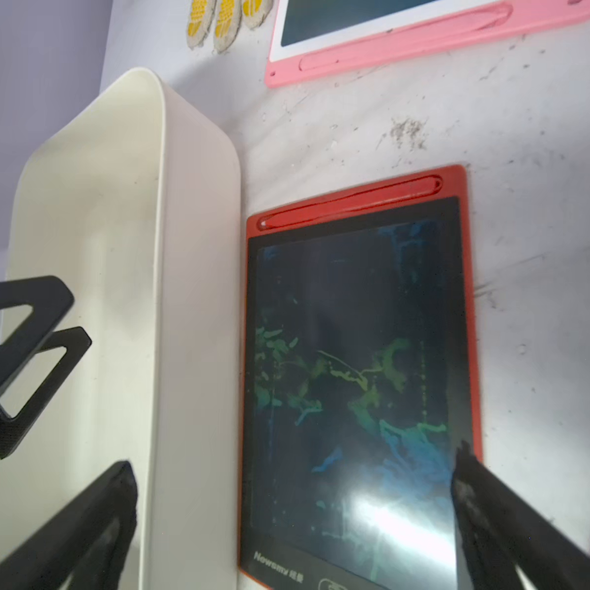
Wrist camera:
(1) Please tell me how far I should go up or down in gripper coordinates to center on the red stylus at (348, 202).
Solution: up by 42 millimeters
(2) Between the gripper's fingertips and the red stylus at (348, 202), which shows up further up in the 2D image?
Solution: the red stylus at (348, 202)
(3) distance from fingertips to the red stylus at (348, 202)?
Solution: ~151 millimeters
